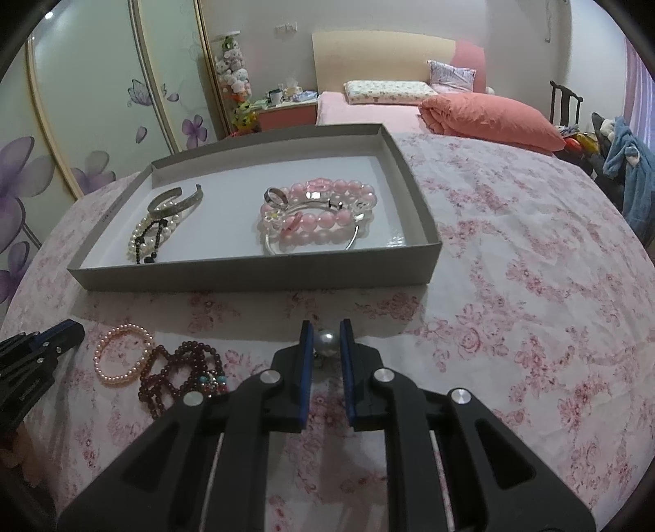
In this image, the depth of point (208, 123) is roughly 164.0 cm.
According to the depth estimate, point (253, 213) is 21.1 cm from the camera.
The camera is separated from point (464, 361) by 11.3 cm.
